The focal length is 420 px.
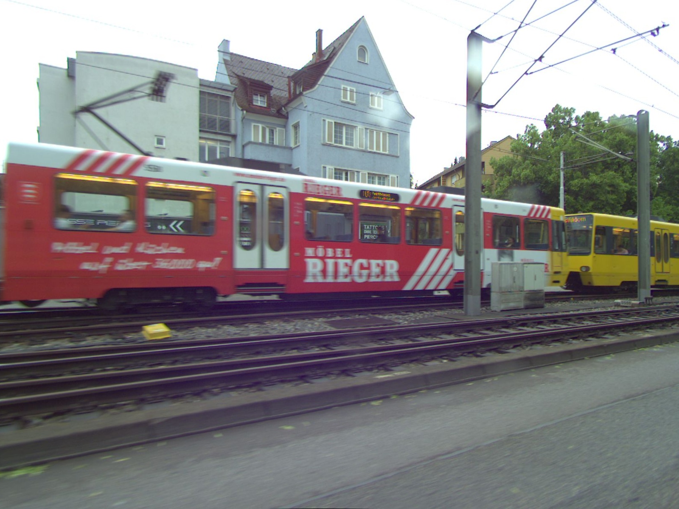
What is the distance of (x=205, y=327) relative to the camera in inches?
316

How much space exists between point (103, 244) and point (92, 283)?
0.81 m

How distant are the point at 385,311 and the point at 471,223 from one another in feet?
10.6

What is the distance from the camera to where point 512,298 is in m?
12.8

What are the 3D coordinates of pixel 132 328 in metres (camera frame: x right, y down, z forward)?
(-3.95, 1.36, 7.80)

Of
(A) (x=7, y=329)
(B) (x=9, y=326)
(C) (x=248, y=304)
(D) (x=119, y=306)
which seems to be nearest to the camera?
(A) (x=7, y=329)

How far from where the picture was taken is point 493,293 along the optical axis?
12515 millimetres

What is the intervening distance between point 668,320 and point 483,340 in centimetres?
668

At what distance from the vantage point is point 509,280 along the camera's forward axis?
12.7 m

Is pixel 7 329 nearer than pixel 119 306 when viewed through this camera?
Yes

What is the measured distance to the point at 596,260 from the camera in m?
18.3

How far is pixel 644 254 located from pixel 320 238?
1378cm

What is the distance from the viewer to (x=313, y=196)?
1104 cm

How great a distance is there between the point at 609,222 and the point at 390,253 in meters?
12.2

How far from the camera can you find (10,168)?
8.07 meters

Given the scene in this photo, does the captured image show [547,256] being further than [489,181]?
No

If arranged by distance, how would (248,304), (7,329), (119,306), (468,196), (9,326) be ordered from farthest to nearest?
(248,304)
(468,196)
(119,306)
(9,326)
(7,329)

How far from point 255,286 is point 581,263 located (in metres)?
15.3

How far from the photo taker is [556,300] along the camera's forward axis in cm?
1496

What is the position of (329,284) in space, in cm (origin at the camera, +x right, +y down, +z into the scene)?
(-28, 78, 1134)

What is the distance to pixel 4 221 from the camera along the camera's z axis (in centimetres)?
777

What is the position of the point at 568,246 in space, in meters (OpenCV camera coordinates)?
(9.18, -0.30, 17.12)

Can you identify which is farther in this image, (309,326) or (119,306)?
(119,306)
